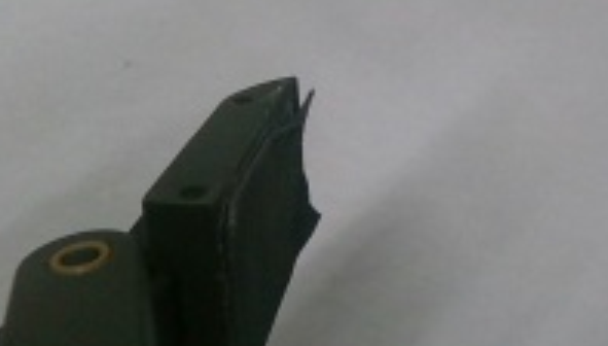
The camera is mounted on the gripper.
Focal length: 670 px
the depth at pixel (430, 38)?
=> Approx. 163 mm.
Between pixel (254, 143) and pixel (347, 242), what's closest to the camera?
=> Pixel (254, 143).
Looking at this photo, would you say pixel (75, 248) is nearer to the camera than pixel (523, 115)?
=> Yes.
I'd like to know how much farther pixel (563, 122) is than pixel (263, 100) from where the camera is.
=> Approx. 57 mm.
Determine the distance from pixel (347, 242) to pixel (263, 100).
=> Approx. 51 mm.
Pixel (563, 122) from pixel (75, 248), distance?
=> Approx. 116 mm.
